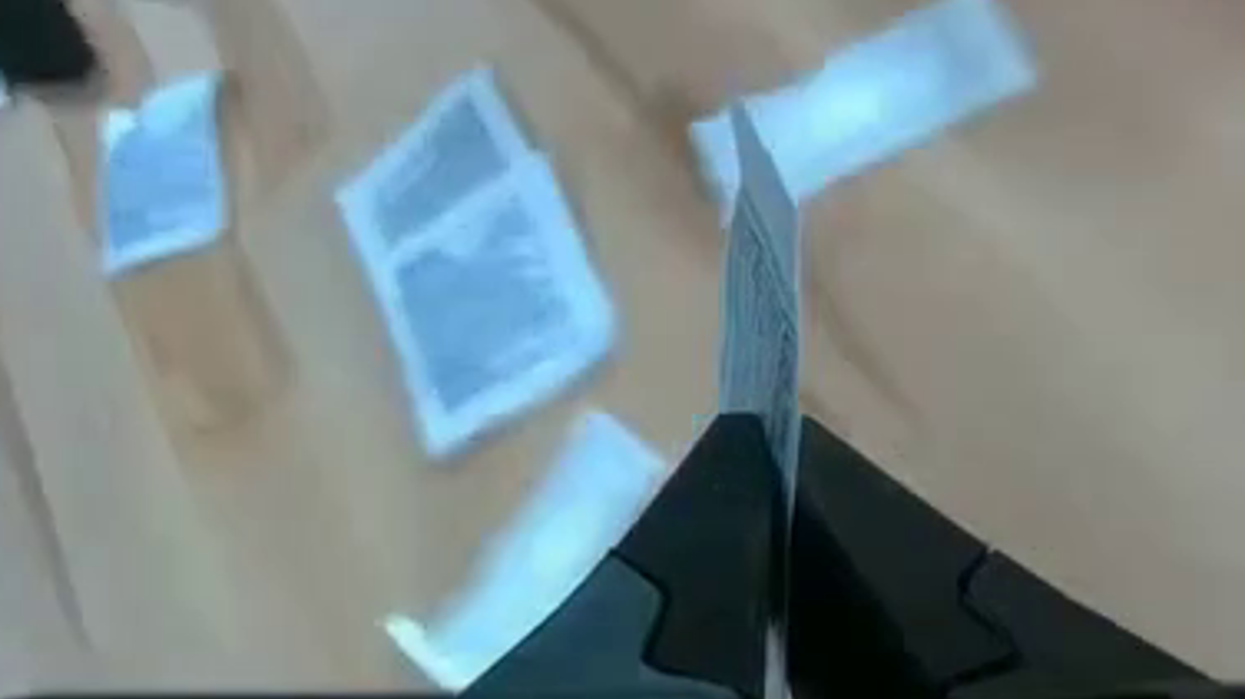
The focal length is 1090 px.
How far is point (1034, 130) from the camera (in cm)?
18.6
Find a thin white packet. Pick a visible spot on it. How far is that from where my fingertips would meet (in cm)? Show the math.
Where the fingertips would meet: pixel (790, 477), depth ≈ 10.9 cm
Thin white packet: pixel (584, 505), depth ≈ 20.8 cm
Forward = object depth - fingertip depth = 20.8 - 10.9 = 9.9 cm
Right of the fingertips ≈ -3.0 cm
Down from the fingertips ≈ 2.2 cm
Total distance = √(forward² + right² + down²) = √(9.9² + (-3.0)² + 2.2²) = 10.6 cm
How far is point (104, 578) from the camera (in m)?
0.265
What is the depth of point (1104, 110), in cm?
18.1
